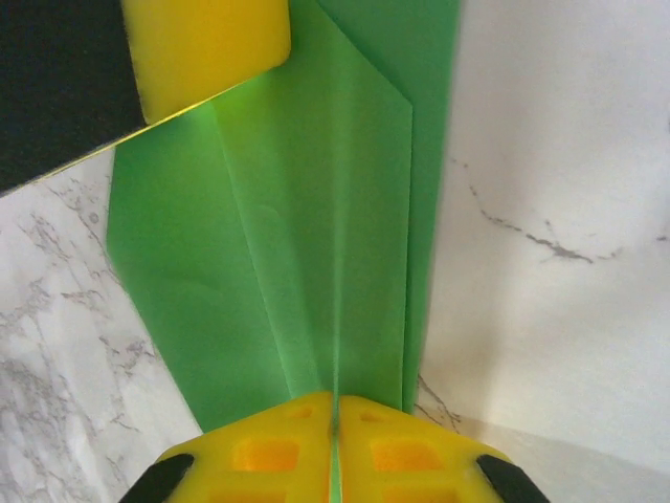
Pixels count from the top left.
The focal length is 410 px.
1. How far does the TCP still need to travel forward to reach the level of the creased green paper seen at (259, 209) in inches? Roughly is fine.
1 inch.
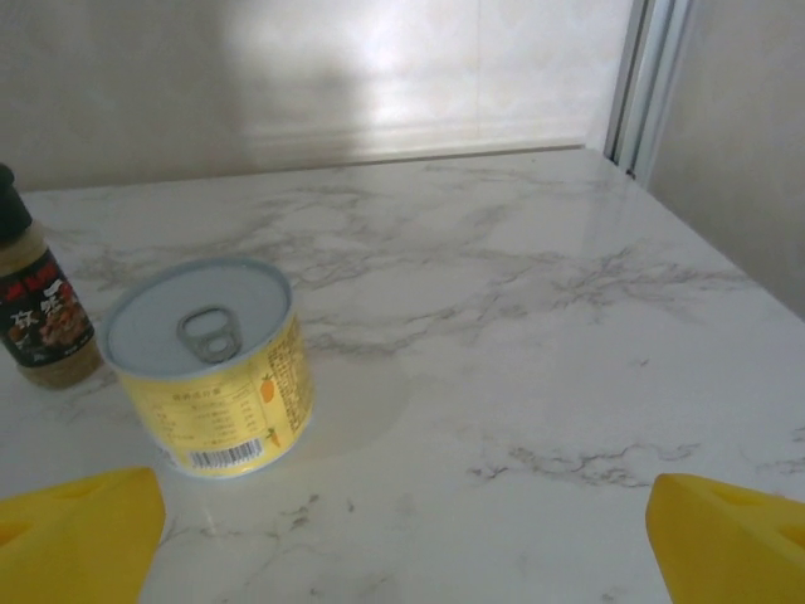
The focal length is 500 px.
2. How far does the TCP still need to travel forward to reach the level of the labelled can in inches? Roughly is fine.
3 inches.
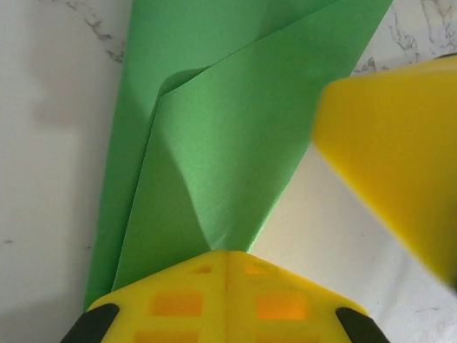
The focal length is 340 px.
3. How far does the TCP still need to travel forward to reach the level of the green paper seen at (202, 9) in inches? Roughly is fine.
1 inch.
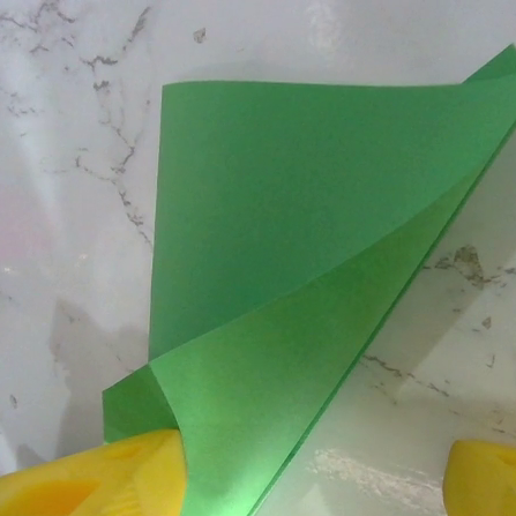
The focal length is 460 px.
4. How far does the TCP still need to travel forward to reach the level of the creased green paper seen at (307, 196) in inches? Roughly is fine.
1 inch.
